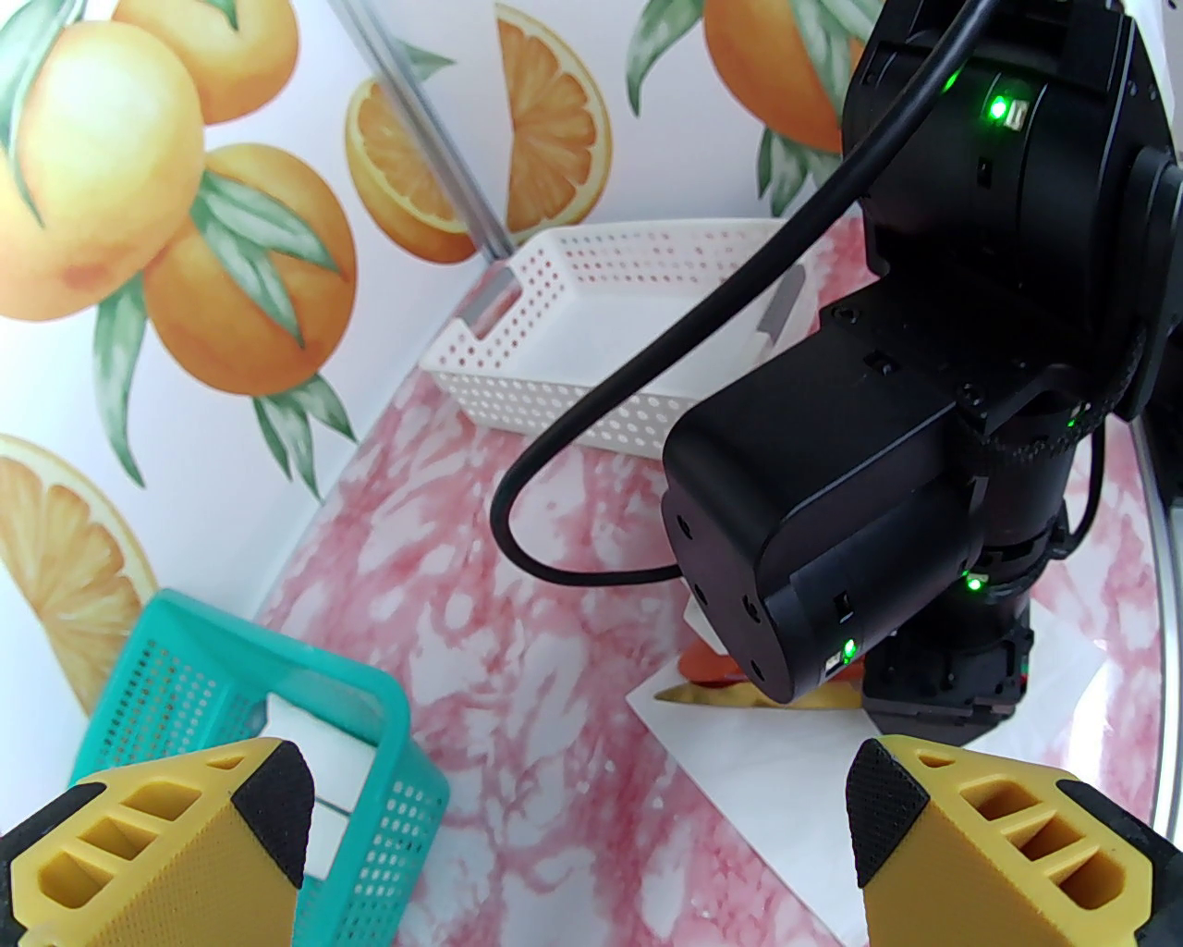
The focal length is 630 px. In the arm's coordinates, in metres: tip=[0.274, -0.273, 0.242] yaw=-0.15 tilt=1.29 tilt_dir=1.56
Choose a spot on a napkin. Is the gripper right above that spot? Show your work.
Napkin: pixel (770, 770)
Where the gripper would land: (758, 877)
Error right in the image ≈ 0.014 m
Error up in the image ≈ 0.057 m
Image right, in the arm's axes = (cos(yaw), sin(yaw)) = (cos(-0.15), sin(-0.15)) = (0.989, -0.149)
Image up, in the arm's axes = (-sin(yaw), cos(yaw)) = (0.149, 0.989)
Move = error right * image right + error up * image up = 0.014 * (0.989, -0.149) + 0.057 * (0.149, 0.989) = (0.022, 0.054) m
Goal = tip + move = (0.274, -0.273) + (0.022, 0.054) = (0.296, -0.219) m
Length of the move = sqrt(0.022^2 + 0.054^2) = 0.058 m
Lined up (within 0.02 m)? 0.058 >= 0.02, so no
